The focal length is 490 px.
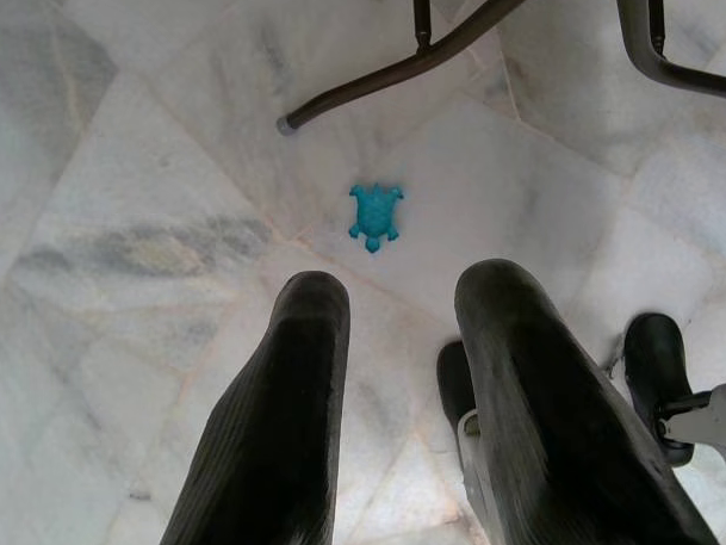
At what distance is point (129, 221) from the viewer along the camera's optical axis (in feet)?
2.306

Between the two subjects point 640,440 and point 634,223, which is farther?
point 634,223

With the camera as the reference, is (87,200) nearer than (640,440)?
No

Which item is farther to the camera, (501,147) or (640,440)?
(501,147)

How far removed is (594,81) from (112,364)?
784 mm

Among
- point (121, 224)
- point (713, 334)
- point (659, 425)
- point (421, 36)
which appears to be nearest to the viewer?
point (421, 36)

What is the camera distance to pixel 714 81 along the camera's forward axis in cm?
52.5

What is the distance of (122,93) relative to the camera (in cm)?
70.9

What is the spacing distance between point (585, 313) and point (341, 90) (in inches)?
16.90

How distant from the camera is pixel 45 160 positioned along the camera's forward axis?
2.366ft

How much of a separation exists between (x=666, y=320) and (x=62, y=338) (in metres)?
0.846

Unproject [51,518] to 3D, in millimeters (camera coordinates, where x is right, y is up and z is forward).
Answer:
(-453, -358, 709)

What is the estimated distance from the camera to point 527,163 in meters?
0.648

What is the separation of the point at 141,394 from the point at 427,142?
0.540 meters

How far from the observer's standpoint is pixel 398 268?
66.0cm

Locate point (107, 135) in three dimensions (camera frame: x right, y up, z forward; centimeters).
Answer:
(-37.5, 20.1, 71.0)

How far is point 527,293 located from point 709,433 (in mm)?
546

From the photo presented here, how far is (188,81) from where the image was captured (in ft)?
2.288

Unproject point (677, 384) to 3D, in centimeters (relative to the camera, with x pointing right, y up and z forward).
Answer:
(38.5, -13.7, 57.9)

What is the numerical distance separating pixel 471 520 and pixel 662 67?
593mm

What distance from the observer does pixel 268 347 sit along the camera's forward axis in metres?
0.078

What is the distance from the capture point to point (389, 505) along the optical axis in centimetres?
65.8

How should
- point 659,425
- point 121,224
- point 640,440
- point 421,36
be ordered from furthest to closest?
1. point 121,224
2. point 659,425
3. point 421,36
4. point 640,440
